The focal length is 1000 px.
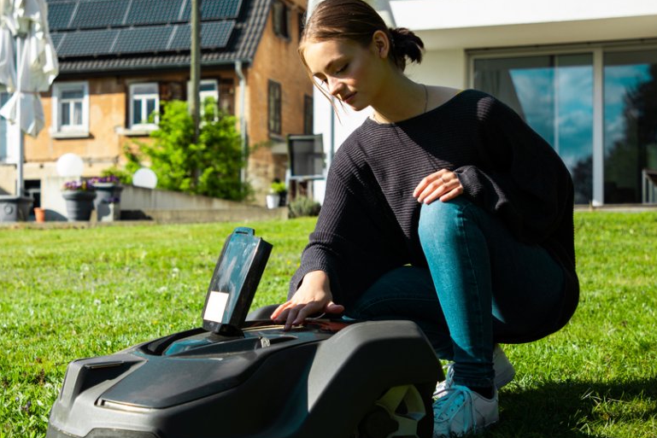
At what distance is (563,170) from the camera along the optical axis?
3.02 meters

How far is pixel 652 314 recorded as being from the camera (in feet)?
16.8

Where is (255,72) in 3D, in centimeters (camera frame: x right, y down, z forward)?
(-172, -348, 2368)

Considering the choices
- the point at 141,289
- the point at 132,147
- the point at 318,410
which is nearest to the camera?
the point at 318,410

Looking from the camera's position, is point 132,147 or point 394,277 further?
point 132,147

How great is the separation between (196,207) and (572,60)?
7432 mm

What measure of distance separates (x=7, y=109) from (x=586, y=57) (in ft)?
29.9

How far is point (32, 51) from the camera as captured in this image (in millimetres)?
16004

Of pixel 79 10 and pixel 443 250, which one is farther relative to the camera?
pixel 79 10

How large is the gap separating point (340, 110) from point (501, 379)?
1149 mm

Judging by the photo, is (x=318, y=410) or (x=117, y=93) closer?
(x=318, y=410)

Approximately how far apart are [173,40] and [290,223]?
481 inches

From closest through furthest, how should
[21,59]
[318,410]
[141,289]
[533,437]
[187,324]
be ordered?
[318,410] → [533,437] → [187,324] → [141,289] → [21,59]

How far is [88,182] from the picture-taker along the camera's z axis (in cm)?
1641

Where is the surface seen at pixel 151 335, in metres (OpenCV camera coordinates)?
(-0.81, 0.54, 4.57)

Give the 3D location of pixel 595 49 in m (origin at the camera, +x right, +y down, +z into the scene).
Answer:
(4.05, -2.58, 15.55)

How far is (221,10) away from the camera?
2378 centimetres

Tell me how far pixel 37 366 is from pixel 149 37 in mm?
20141

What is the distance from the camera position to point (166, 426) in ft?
7.45

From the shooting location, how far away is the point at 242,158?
2166cm

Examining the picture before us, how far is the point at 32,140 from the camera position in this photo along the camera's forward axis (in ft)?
78.7

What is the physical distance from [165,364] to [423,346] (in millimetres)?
639

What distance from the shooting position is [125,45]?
76.4ft
